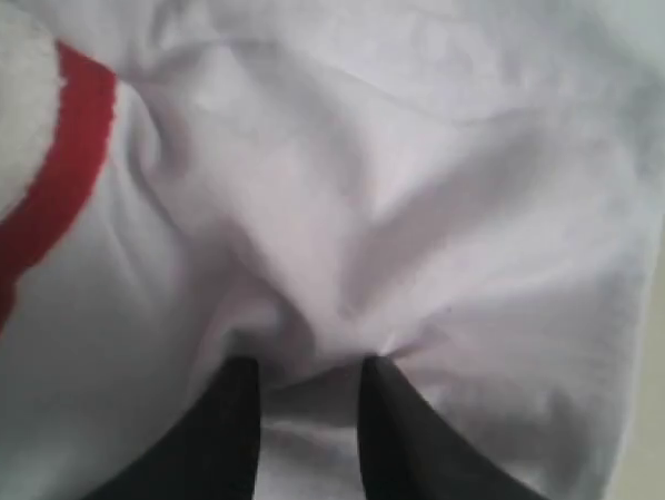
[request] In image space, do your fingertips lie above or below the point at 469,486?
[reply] above
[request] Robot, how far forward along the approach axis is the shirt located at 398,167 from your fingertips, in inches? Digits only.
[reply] 1.0
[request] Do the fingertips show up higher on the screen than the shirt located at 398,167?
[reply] no
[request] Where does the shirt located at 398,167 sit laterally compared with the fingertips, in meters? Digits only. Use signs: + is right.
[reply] +0.020
